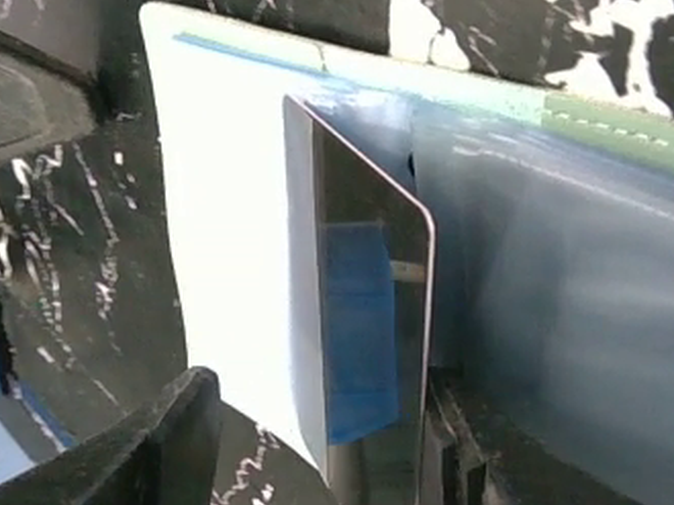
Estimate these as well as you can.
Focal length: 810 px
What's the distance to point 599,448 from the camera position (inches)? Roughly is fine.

5 in

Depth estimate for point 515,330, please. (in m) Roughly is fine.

0.13 m

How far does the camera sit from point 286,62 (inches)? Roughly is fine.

6 in

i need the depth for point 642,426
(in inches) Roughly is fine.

5 in

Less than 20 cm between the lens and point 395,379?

yes

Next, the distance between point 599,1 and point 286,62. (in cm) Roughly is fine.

6 cm

